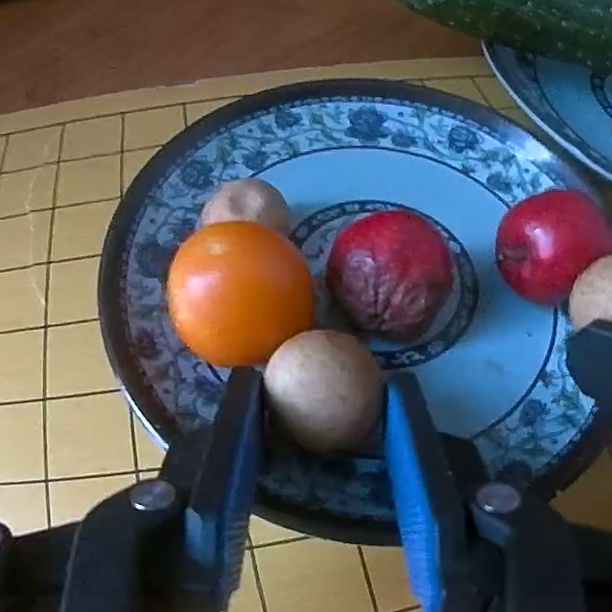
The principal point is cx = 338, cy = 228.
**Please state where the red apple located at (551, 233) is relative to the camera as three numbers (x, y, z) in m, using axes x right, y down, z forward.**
0.058, -0.001, 0.132

